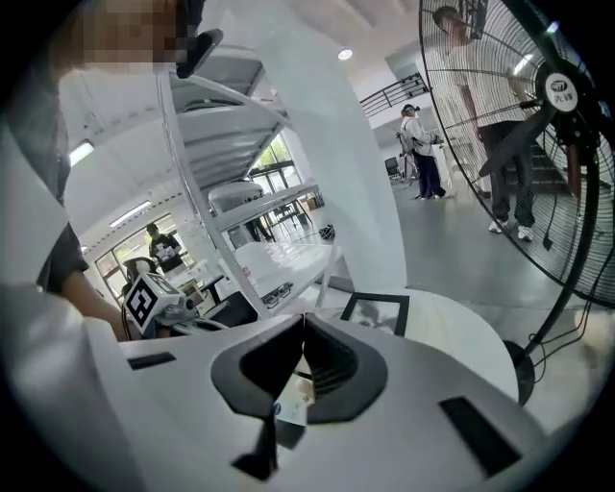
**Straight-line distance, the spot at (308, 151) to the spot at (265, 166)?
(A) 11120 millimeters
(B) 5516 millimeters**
(B)

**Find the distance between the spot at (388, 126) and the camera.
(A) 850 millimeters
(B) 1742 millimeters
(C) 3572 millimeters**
(C)

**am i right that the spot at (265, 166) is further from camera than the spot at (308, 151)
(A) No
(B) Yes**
(B)

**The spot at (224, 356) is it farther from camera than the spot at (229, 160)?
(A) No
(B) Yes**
(A)

